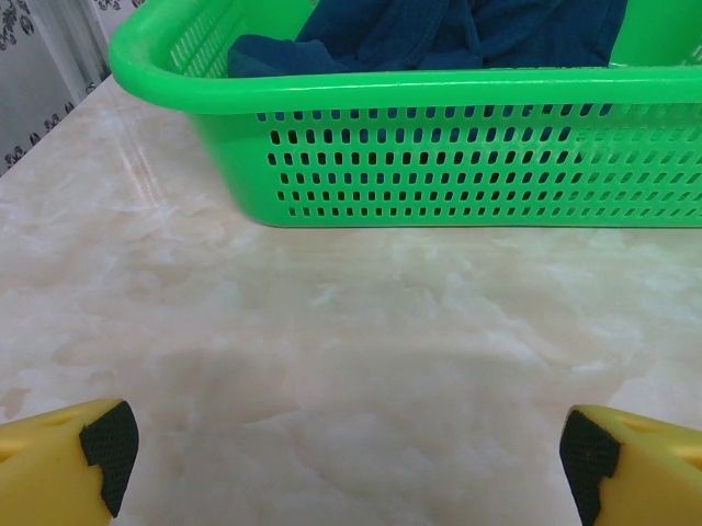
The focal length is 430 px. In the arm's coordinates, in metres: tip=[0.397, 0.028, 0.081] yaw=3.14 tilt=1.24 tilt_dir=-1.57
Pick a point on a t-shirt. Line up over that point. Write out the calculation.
T-shirt: at (439, 33)
Spot straight below the gripper: (346, 516)
Error right in the picture ≈ 0.065 m
Error up in the picture ≈ 0.287 m
Picture right, in the arm's axes = (cos(yaw), sin(yaw)) = (cos(3.14), sin(3.14)) = (-1.000, 0.002)
Picture up, in the arm's axes = (-sin(yaw), cos(yaw)) = (-0.002, -1.000)
Move = error right × picture right + error up × picture up = 0.065 × (-1.000, 0.002) + 0.287 × (-0.002, -1.000) = (-0.066, -0.287) m
New position = tip + move = (0.397, 0.028) + (-0.066, -0.287) = (0.331, -0.259) m
Distance to move = √((-0.066)² + (-0.287)²) = 0.294 m
Lined up before moving (within 0.02 m)? 0.294 ≥ 0.02, so no
